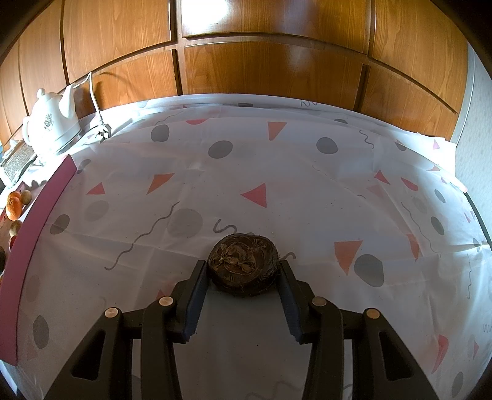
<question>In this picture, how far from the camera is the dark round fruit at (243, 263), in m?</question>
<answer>The camera is separated from the dark round fruit at (243, 263) by 0.11 metres.</answer>
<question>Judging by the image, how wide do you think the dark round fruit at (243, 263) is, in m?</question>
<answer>To fit around the dark round fruit at (243, 263), the fingers should spread 0.04 metres.</answer>
